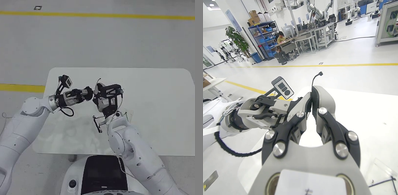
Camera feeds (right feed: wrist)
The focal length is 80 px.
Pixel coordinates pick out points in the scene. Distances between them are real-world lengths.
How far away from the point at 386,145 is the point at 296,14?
551.8 cm

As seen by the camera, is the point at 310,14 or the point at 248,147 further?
the point at 310,14

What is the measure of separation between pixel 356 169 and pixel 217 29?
7.992 m

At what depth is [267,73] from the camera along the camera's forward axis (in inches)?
130.50

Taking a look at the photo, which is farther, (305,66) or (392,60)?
(305,66)

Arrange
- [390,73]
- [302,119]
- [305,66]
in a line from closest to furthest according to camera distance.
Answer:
[302,119] < [390,73] < [305,66]

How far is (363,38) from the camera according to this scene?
289.7cm

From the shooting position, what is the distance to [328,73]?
1.972m

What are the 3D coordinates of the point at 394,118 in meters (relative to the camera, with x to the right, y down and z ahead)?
(0.391, 0.089, 0.301)

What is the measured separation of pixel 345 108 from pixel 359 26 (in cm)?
624.3

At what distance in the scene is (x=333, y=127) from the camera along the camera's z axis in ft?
0.229

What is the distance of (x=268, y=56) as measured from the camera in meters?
4.929

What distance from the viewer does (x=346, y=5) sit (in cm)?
427.8

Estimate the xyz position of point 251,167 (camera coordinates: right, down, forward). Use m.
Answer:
(-0.197, 0.290, 0.399)

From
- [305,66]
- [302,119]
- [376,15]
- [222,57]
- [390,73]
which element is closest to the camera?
[302,119]

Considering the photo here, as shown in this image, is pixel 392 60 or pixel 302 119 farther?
pixel 392 60

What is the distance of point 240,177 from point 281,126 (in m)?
0.476

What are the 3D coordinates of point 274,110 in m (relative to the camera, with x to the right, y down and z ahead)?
(-0.043, 0.023, 0.152)

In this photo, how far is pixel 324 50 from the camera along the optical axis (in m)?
3.300

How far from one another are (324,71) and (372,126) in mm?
1989

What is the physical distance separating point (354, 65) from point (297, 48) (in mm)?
2889

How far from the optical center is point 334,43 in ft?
11.844

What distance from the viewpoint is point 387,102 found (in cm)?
35.3
